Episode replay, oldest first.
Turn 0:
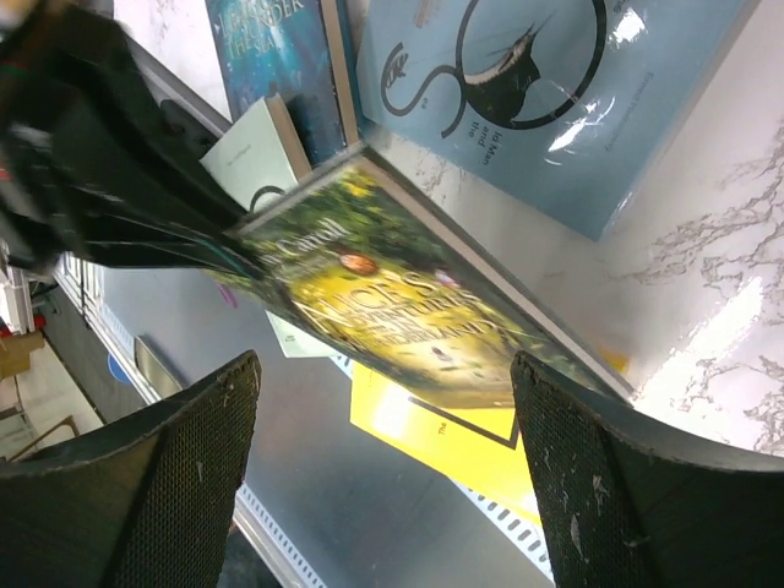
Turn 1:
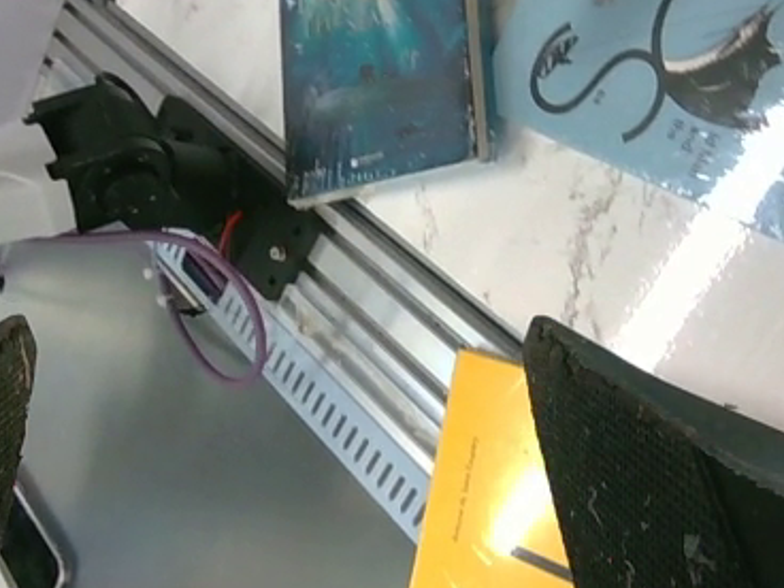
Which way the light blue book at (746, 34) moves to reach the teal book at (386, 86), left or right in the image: left.
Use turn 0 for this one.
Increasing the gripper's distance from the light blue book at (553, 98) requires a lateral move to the left.
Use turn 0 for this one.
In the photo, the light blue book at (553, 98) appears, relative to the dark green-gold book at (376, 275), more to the right.
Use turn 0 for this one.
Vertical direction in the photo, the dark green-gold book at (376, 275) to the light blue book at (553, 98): up.
